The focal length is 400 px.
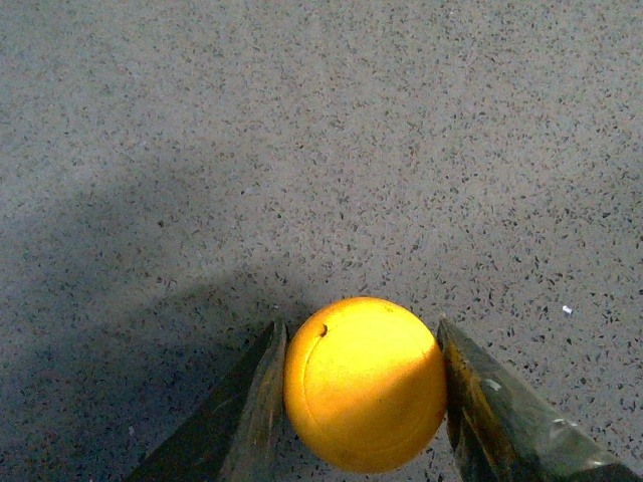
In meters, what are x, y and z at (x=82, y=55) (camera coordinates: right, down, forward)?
(-0.142, -0.114, 0.237)

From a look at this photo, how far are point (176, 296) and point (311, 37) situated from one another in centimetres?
16.4

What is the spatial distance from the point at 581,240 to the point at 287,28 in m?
0.193

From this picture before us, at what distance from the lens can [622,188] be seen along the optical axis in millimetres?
184

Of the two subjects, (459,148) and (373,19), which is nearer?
(459,148)

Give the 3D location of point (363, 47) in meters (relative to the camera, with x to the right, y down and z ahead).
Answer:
(0.024, -0.113, 0.225)

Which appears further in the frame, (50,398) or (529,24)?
(529,24)

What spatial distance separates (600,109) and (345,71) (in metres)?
0.133

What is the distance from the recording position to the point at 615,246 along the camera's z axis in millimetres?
173

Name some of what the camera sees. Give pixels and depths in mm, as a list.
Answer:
- yellow button (364, 384): 85 mm

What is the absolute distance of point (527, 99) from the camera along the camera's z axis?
0.676 feet

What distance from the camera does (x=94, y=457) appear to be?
0.501ft

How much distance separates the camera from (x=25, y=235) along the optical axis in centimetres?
19.2

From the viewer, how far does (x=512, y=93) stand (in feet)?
0.683

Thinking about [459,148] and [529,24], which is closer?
[459,148]

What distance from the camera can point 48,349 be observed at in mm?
170

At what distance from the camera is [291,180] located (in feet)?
0.635

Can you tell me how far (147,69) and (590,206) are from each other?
0.243 meters
